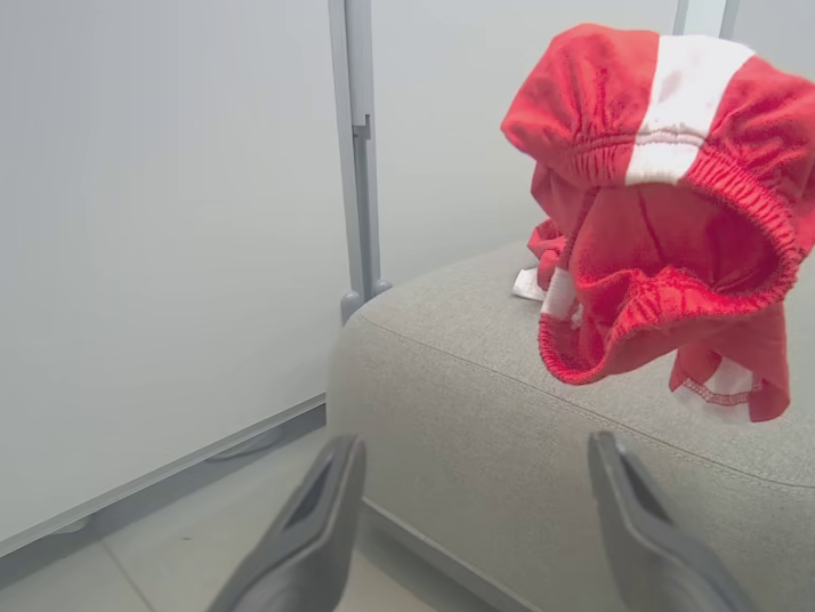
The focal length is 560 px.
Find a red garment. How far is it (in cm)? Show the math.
Location: (676, 137)
Edges: (628, 370), (697, 37)
Size in pixels = sqrt((697 - 628)^2 + (370 - 37)^2) = 340 px
Physical size ≈ 11.1 cm
Depth = focal length * physical size / size in pixels = 560 * 11.1 / 340 = 18.3 cm
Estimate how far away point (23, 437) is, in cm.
61.0
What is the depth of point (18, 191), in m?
0.53
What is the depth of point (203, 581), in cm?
66.7
